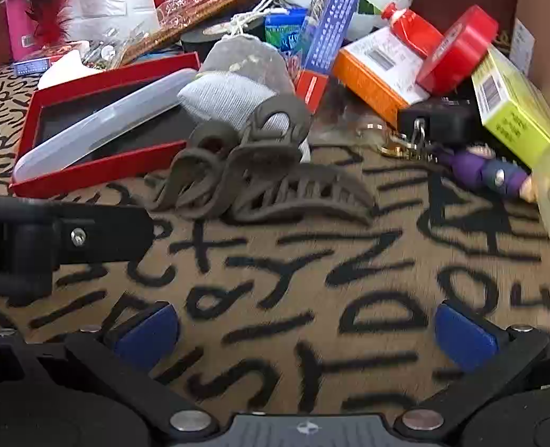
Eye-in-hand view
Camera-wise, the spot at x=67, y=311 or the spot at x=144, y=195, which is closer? the spot at x=67, y=311
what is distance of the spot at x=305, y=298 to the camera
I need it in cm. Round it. 16 centimeters
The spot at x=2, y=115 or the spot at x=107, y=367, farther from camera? the spot at x=2, y=115
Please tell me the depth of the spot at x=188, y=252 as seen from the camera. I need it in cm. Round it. 18 centimeters
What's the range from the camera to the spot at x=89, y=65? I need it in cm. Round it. 33 centimeters
